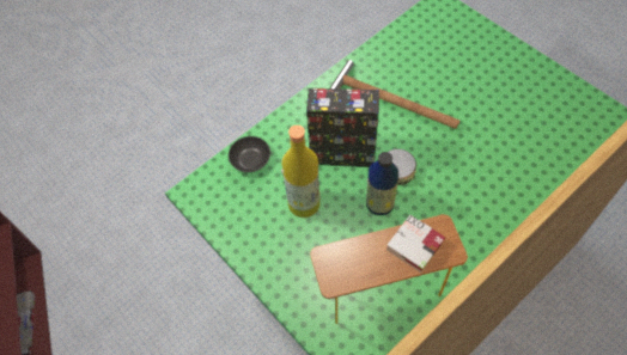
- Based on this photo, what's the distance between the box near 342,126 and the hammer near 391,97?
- Approximately 0.9 feet.
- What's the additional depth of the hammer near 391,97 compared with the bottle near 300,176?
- Looks like 1.0 feet.
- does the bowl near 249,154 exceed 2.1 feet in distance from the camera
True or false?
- true
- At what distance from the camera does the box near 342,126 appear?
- Maybe 4.5 feet.
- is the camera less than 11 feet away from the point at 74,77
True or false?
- true
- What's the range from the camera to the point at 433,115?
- About 5.1 feet.
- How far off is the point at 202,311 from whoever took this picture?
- Looks like 6.7 feet.
